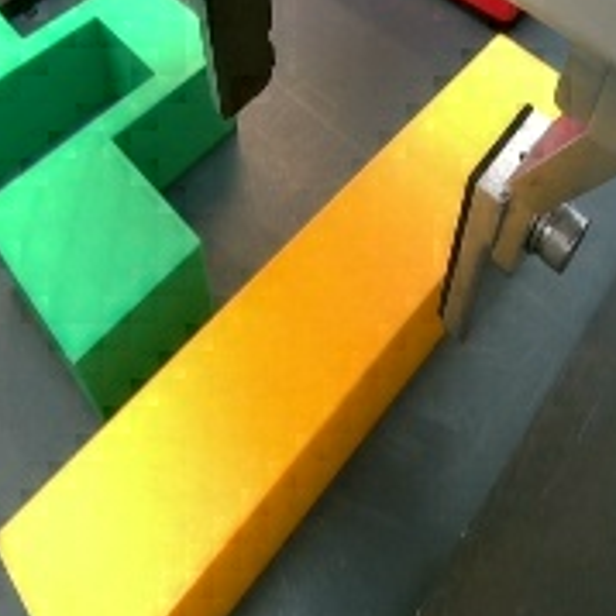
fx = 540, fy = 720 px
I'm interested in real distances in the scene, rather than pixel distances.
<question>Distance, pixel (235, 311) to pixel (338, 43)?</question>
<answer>15.0 centimetres</answer>
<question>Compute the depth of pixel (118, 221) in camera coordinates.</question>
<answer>16.6 centimetres</answer>
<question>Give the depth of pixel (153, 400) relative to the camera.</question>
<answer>13.3 centimetres</answer>
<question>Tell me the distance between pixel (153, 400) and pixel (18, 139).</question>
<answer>13.1 centimetres</answer>
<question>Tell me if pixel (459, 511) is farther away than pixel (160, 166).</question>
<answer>no</answer>
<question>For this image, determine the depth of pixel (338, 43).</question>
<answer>25.4 centimetres</answer>
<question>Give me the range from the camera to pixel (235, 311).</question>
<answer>14.4 centimetres</answer>
